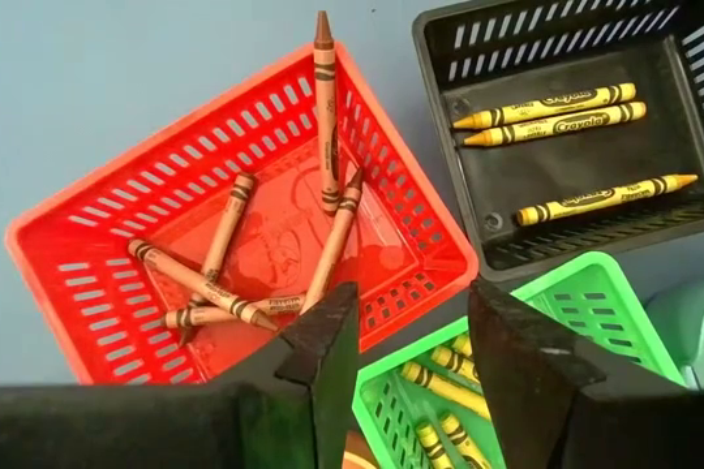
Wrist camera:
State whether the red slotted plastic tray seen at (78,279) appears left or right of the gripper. left
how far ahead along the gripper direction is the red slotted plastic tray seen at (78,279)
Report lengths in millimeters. 63 mm
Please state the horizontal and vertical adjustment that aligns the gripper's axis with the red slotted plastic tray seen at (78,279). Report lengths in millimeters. left by 135 mm, down by 25 mm
